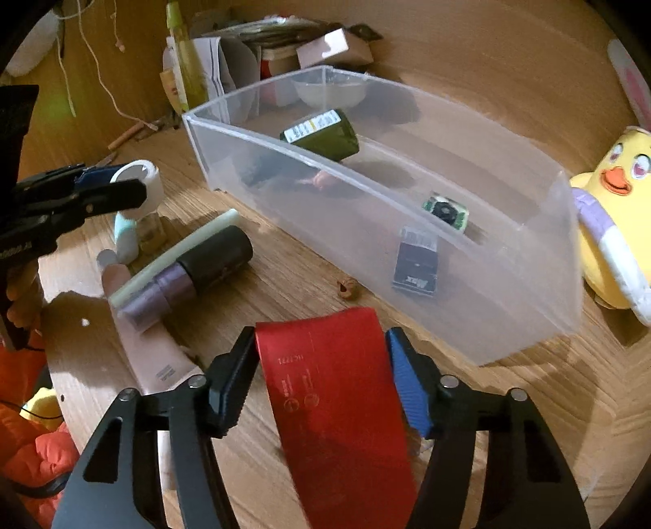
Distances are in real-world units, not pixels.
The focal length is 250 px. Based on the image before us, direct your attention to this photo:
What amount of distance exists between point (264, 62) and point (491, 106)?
28.4 centimetres

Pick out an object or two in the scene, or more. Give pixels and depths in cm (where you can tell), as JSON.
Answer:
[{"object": "clear bin", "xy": [541, 285]}, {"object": "red box", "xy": [338, 391], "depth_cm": 9.4}]

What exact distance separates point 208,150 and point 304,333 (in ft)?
0.48

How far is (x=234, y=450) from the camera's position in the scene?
9.8cm

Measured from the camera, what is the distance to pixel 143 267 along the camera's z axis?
16.0cm

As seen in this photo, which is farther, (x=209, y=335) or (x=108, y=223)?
(x=108, y=223)

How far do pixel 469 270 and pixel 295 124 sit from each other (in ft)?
0.74

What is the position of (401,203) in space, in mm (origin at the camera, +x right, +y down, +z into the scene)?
(28, -23, 82)

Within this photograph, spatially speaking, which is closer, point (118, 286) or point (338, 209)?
point (338, 209)

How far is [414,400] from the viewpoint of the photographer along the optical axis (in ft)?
0.25

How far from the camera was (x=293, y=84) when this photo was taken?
191 millimetres

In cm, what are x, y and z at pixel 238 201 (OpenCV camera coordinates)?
(-6.8, -5.7, 19.4)

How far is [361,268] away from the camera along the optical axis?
0.14 m

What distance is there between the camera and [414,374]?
3.14 inches

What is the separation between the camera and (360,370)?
9.8cm

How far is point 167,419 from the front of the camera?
6.0cm

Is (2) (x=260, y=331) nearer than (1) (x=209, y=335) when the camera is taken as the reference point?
Yes

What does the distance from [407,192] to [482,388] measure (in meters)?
0.16
